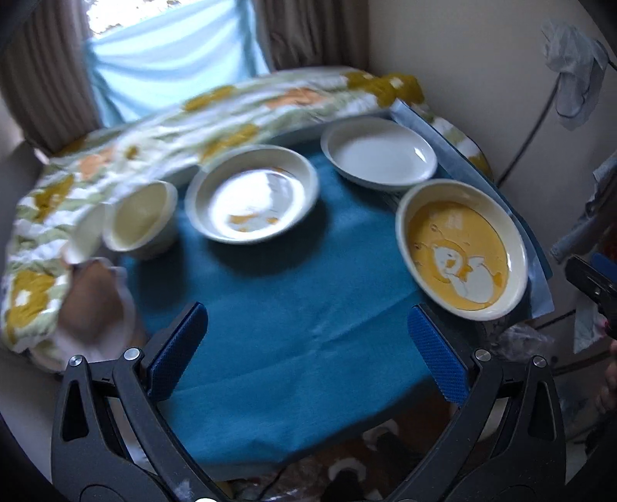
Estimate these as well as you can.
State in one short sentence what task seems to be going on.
The gripper seems to be being used to handle or arrange dishes on a table.
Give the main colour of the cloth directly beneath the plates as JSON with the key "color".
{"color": "blue"}
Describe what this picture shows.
A gripper is held over a cloth-covered table with plates and cups on it, with flowered fabric and a curtained window behind.
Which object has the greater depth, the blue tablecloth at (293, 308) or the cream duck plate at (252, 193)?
cream duck plate
